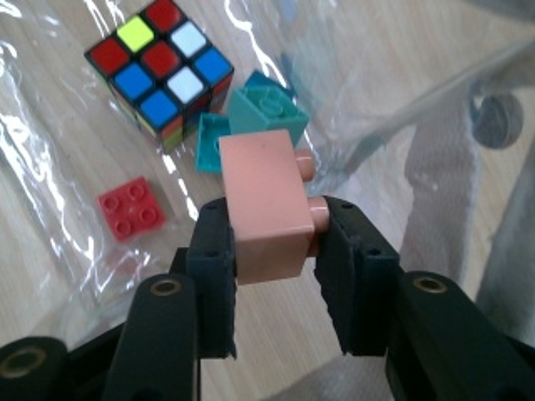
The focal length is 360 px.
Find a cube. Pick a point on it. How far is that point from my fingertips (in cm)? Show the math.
Where the fingertips would meet: pixel (275, 228), depth ≈ 11.2 cm
Cube: pixel (164, 71), depth ≈ 18.9 cm
Ahead = object depth - fingertip depth = 18.9 - 11.2 = 7.7 cm
Right of the fingertips ≈ -5.1 cm
Down from the fingertips ≈ -7.6 cm
Distance = √(ahead² + right² + down²) = √(7.7² + (-5.1)² + (-7.6)²) = 12.0 cm
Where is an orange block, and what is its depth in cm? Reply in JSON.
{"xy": [278, 219], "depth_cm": 8.6}
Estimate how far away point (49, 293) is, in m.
0.23
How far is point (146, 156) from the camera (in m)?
0.24
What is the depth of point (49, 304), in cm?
22.6
